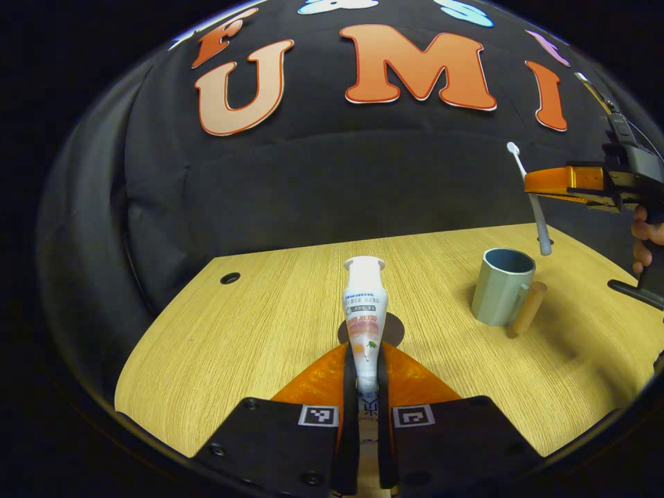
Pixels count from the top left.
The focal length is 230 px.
**Question:** Estimate the camera's range to the spot at (517,214). Use metres.
**Answer:** About 0.534 meters from the camera.

**Question:** Please compute the straight-line distance between the white toothpaste tube at pixel (364,310) and the wooden table at pixel (255,333). Use metres.
**Answer:** roughly 0.280 meters

**Question:** Now determine: the wooden handle at pixel (527,309) or the grey-green cup at pixel (501,288), which is farther from the camera?
**Answer:** The grey-green cup is deeper.

**Question:** please estimate depth for the white toothpaste tube at pixel (364,310)
Use metres.
**Answer:** That's 0.134 meters.

**Question:** Depth reading at the dark round coaster at pixel (396,329), in metres?
**Answer:** I'd say 0.297 meters.

**Question:** How far away does the wooden table at pixel (255,333) sit from the point where this was shot, in metres?
**Answer:** Roughly 0.338 meters from the viewpoint.

